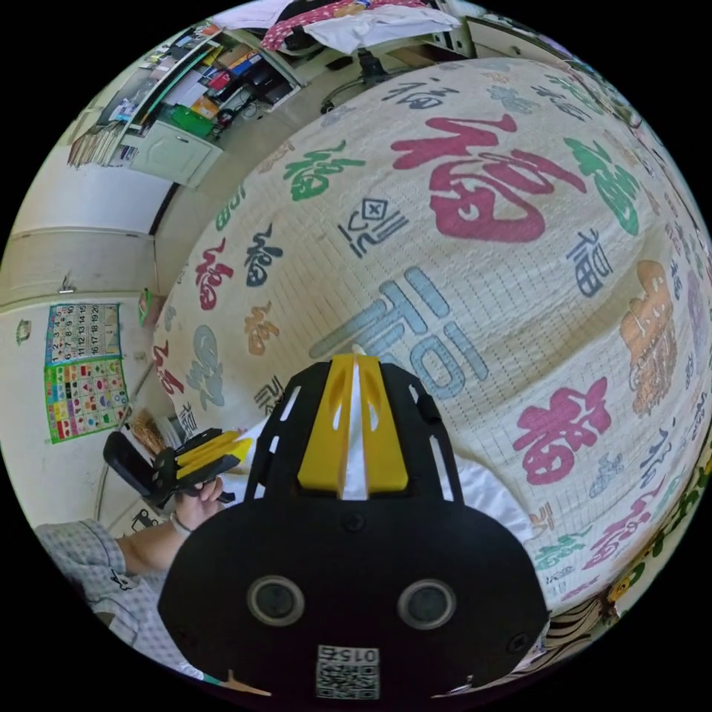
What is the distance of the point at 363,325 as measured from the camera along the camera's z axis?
0.208 meters

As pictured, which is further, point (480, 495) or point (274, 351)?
point (274, 351)

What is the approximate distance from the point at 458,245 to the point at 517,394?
0.487ft

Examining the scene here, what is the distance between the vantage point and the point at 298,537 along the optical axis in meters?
0.040

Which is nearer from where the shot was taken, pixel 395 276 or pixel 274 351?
pixel 395 276

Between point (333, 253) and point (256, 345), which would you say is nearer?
point (333, 253)

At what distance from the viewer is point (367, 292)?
0.201 metres

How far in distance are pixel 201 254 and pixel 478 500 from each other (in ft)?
1.928

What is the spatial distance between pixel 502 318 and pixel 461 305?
40 mm

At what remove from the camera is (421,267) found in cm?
17.9

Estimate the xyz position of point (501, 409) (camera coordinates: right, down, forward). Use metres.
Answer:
(0.136, 0.045, 0.167)

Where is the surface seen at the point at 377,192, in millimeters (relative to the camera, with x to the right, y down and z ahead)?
(22, -183, 181)

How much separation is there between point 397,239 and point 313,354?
5.96 inches

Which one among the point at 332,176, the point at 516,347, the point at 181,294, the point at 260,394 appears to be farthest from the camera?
the point at 181,294

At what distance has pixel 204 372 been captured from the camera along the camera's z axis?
335 millimetres

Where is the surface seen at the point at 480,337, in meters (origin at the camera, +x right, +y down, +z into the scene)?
(0.110, -0.022, 0.168)

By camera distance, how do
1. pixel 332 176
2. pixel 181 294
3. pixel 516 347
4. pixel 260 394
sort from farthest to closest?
pixel 181 294, pixel 260 394, pixel 332 176, pixel 516 347

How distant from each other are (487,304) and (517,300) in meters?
0.029

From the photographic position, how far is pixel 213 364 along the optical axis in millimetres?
318

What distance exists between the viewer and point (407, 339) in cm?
19.4

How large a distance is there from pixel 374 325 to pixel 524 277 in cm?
15.3

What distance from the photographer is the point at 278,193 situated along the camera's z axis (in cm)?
22.6

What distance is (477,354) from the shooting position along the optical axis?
17.1 centimetres
